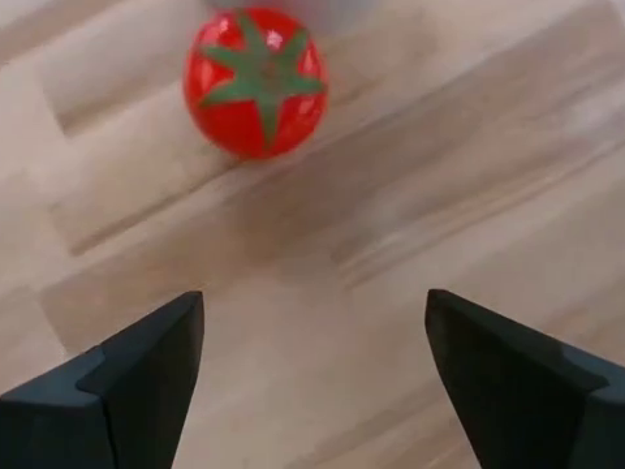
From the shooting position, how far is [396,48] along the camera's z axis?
19.2 centimetres

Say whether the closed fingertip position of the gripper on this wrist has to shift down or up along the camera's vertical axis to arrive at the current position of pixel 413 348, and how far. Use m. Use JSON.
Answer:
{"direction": "down", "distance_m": 0.032}

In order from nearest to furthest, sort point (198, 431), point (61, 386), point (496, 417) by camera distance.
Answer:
point (61, 386), point (496, 417), point (198, 431)

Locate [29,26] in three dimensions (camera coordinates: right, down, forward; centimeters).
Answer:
(-12.5, -9.2, 17.6)

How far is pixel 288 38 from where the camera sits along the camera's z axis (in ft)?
0.465

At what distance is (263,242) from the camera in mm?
184

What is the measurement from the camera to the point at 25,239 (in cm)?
17.4

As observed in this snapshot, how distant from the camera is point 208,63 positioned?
0.136 m

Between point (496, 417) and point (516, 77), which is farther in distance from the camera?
point (516, 77)

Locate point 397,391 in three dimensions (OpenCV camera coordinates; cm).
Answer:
(3.7, 6.9, 18.8)

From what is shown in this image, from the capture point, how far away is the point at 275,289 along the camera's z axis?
0.603ft

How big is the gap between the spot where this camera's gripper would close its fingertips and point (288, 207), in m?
0.083

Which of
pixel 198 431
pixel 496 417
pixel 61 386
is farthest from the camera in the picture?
pixel 198 431

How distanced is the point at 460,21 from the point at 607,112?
0.079m

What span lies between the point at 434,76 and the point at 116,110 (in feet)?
0.466

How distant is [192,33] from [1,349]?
0.161m

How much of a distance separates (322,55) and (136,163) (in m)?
0.095

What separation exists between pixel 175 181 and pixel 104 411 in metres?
0.136

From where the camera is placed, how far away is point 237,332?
0.596 feet

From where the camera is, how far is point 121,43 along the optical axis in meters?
0.180

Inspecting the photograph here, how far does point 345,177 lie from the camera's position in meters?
0.188

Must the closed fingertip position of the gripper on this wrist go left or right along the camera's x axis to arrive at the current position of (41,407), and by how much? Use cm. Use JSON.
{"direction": "left", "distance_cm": 3.2}

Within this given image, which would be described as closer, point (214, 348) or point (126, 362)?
point (126, 362)

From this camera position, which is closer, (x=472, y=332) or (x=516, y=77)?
(x=472, y=332)

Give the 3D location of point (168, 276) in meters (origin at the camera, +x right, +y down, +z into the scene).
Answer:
(-0.063, 0.018, 0.180)

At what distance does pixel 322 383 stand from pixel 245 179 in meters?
0.095

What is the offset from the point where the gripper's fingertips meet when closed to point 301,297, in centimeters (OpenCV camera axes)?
(-0.7, 0.9, 7.5)
